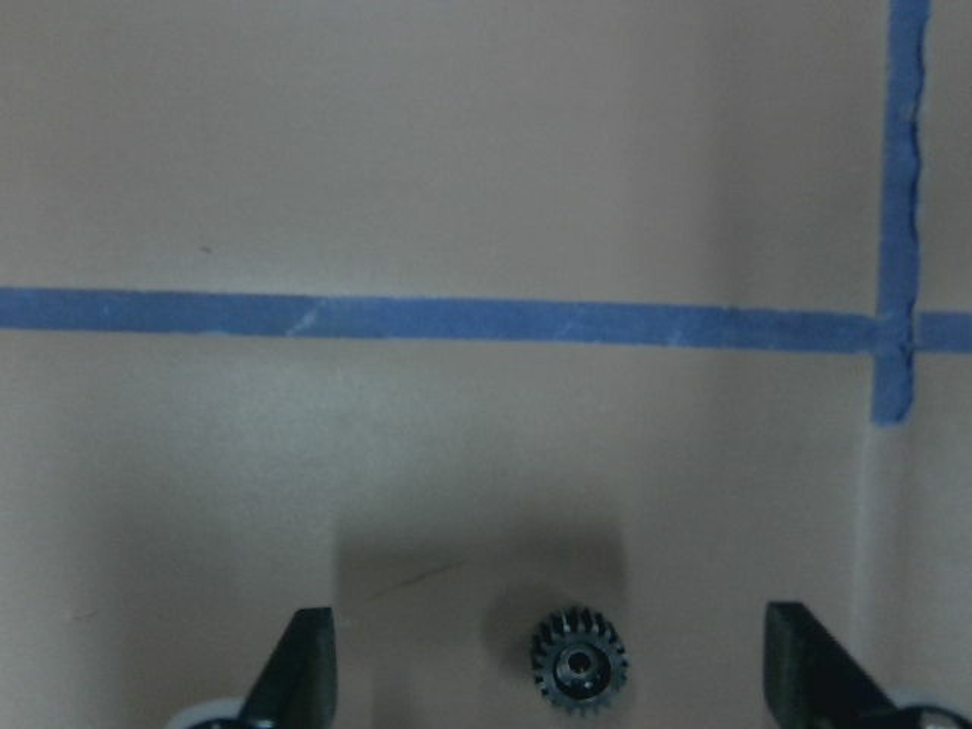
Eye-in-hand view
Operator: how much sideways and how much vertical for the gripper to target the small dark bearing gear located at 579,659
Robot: 0.8 cm right / 1.2 cm down
